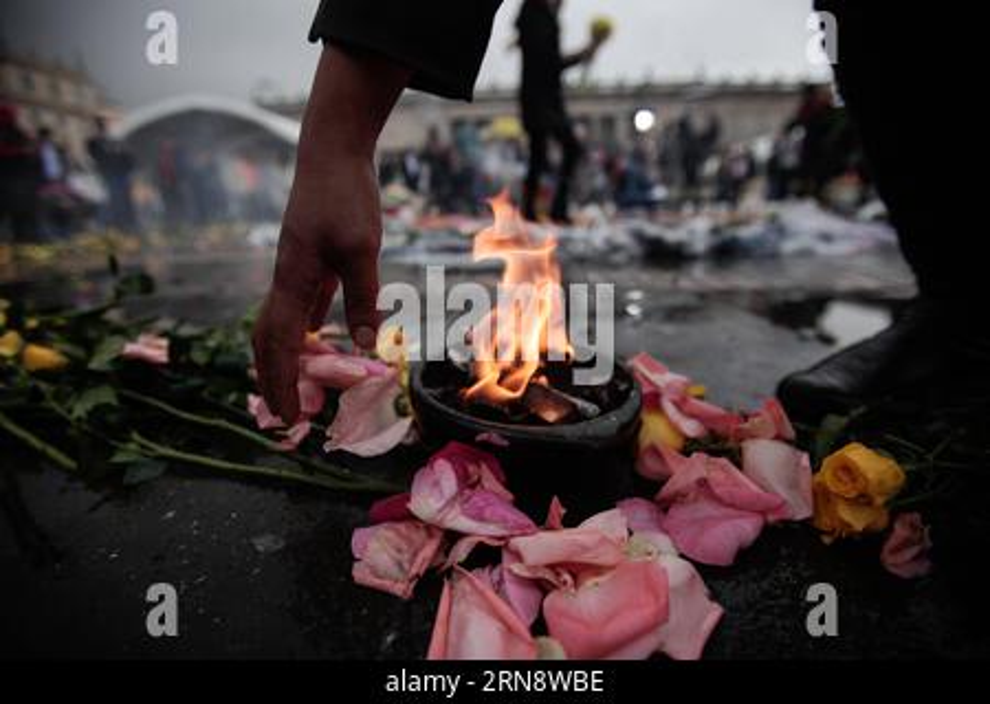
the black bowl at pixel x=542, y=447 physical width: 130mm.
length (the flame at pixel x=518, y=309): 135mm.
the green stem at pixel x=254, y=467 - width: 6mm.
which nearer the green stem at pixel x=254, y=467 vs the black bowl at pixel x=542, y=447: The black bowl.
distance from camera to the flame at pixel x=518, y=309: 458mm.
